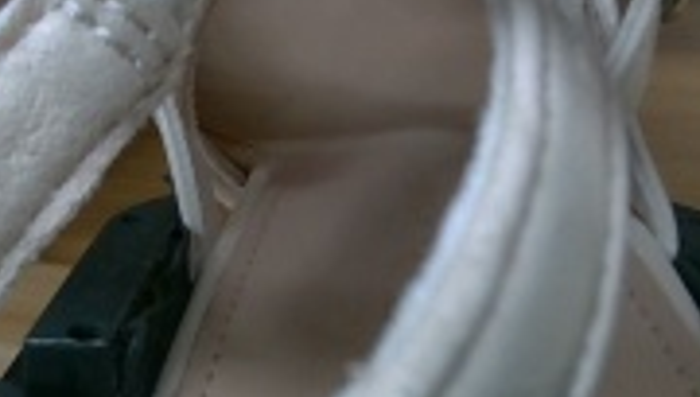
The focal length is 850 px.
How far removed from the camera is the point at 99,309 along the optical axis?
0.08 m

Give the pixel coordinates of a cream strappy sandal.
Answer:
[386, 321]

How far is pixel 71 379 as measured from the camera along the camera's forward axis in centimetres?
7.2

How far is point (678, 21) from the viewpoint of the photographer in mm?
260

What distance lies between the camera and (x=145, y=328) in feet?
0.26
